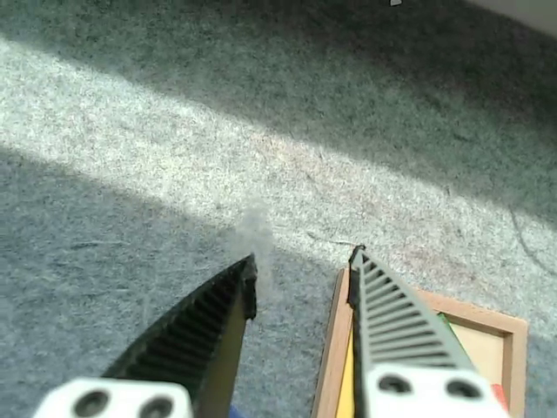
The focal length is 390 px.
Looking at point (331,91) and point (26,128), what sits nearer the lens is point (26,128).
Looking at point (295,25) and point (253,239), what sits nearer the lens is point (253,239).
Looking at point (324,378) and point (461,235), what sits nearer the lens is point (324,378).
